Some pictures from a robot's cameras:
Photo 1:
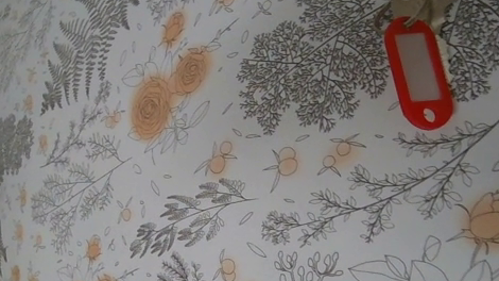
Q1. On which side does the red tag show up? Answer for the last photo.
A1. right

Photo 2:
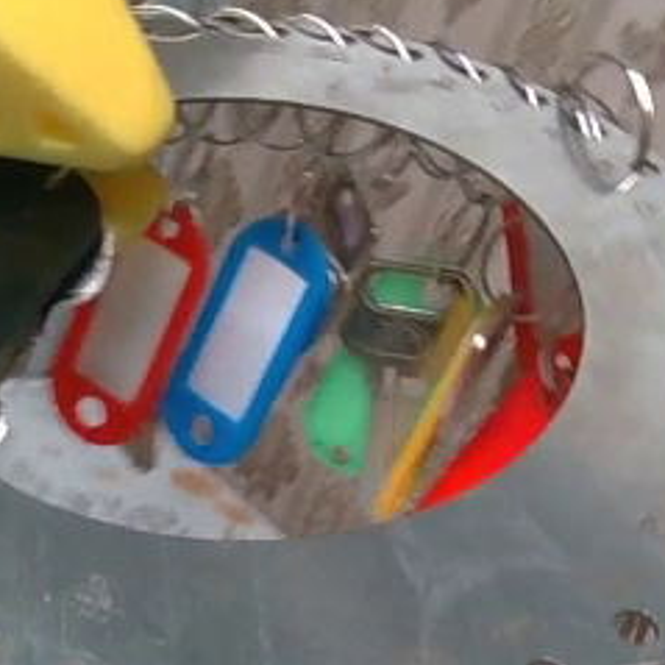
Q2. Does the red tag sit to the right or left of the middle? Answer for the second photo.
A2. left

